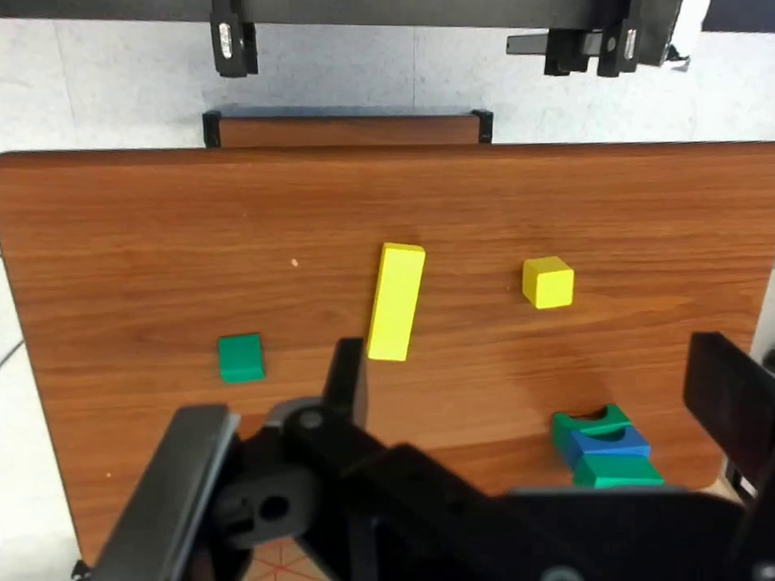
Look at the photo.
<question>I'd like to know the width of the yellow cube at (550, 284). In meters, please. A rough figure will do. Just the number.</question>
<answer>0.04</answer>
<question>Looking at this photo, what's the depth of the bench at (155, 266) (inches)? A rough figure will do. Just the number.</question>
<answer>16</answer>
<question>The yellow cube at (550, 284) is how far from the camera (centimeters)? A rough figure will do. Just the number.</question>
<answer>43</answer>
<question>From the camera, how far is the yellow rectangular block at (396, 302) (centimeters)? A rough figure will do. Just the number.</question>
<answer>44</answer>
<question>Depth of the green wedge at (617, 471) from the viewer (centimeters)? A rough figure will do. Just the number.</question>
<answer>45</answer>
